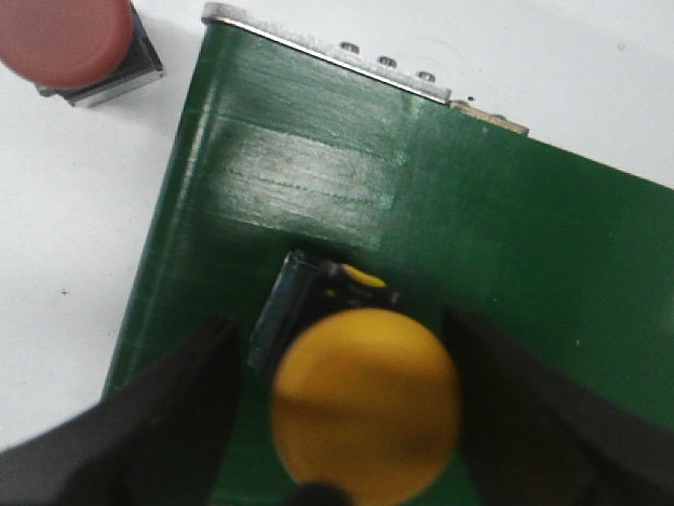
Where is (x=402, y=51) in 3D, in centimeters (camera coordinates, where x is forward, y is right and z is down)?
(23.9, 3.0, -9.2)

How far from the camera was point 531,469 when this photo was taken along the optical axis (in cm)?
8.1

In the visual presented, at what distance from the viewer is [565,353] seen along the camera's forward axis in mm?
201

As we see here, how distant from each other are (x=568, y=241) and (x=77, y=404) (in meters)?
0.212

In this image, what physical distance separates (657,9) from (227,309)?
25.8 centimetres

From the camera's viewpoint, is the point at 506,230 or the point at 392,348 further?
the point at 506,230

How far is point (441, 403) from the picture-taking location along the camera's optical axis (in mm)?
114

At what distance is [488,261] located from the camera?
187mm

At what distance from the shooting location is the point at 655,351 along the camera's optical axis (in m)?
0.210

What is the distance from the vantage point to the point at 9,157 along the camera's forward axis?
0.698ft

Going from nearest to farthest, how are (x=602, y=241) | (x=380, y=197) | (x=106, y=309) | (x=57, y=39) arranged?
(x=57, y=39) → (x=380, y=197) → (x=602, y=241) → (x=106, y=309)

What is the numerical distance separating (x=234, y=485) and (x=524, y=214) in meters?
0.135

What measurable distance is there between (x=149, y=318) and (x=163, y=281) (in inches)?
0.48

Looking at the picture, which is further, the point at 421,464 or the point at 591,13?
the point at 591,13

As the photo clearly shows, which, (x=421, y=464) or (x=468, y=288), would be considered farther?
(x=468, y=288)

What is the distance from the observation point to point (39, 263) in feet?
0.730

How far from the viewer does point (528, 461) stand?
0.083 metres

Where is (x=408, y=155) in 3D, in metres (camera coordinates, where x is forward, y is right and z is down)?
(0.174, 0.024, -0.032)

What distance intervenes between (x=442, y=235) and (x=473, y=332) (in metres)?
0.079

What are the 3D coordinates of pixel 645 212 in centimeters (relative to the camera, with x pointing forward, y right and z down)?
(19.6, 11.3, -1.5)

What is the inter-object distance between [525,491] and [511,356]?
22 millimetres

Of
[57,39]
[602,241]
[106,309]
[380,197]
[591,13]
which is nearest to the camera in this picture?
[57,39]

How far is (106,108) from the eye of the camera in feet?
0.712
